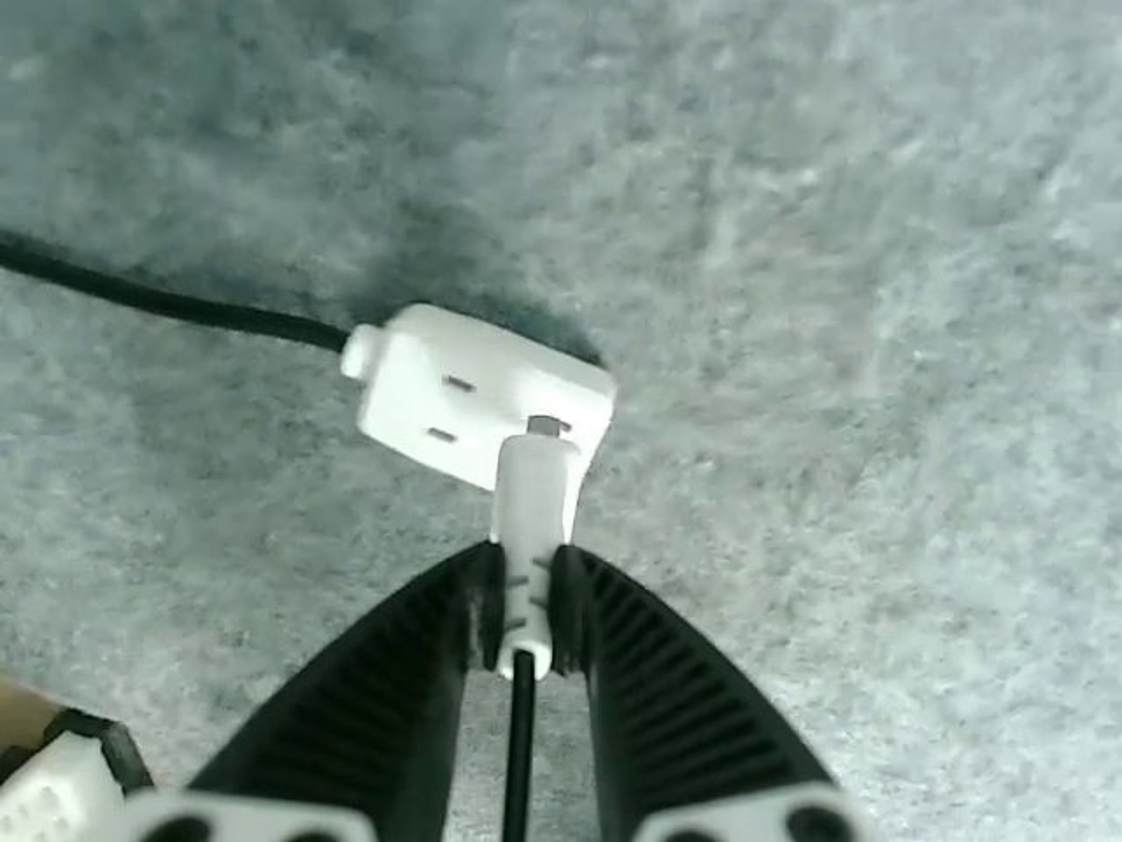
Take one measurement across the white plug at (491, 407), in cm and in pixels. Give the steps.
Real span ~ 5.8 cm
Edge pixels: (344, 349), (595, 449)
Span in pixels = sqrt((595 - 344)**2 + (449 - 349)**2) = 270 px
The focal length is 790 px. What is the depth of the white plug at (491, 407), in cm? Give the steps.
Depth = focal length * real span / span in pixels = 790 * 5.8 / 270 = 17.0 cm
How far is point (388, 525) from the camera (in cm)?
19.3
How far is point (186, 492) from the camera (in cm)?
19.1
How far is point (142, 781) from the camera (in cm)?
22.5
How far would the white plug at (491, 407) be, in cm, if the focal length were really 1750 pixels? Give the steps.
Depth = focal length * real span / span in pixels = 1750 * 5.8 / 270 = 37.6 cm
